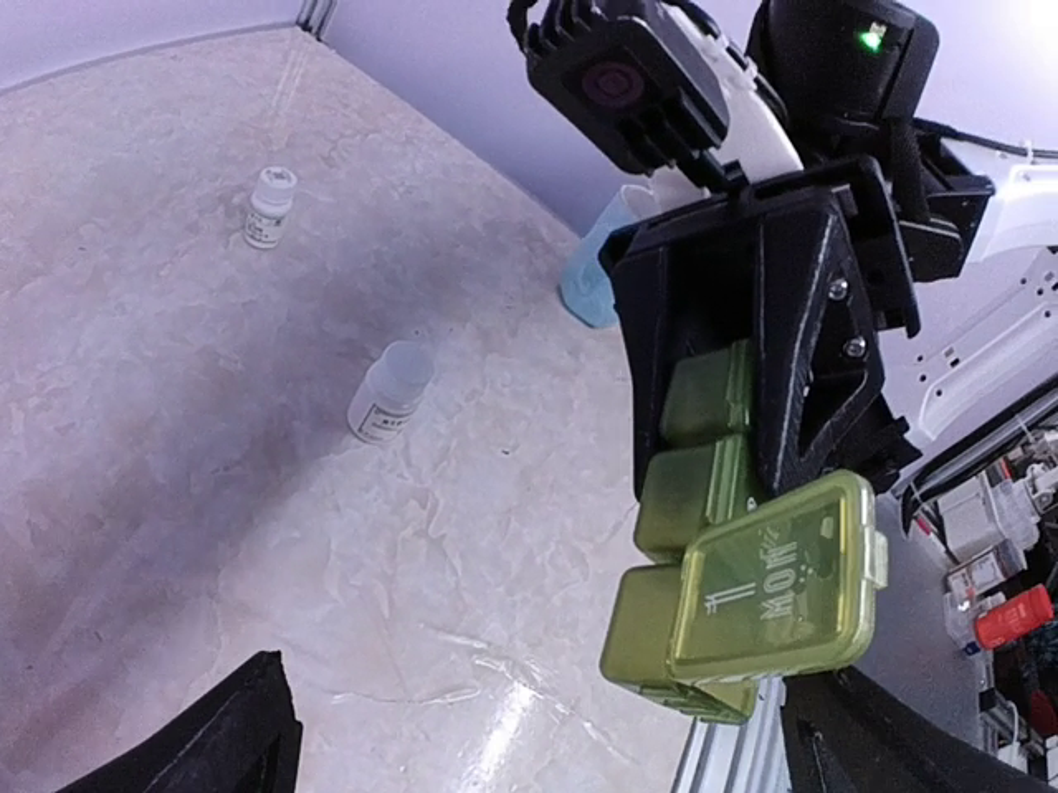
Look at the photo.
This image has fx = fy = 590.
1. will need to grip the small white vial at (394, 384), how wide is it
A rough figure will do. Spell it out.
Thirty-three millimetres.
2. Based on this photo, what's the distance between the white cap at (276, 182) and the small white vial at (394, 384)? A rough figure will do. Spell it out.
One hundred sixty-six millimetres.
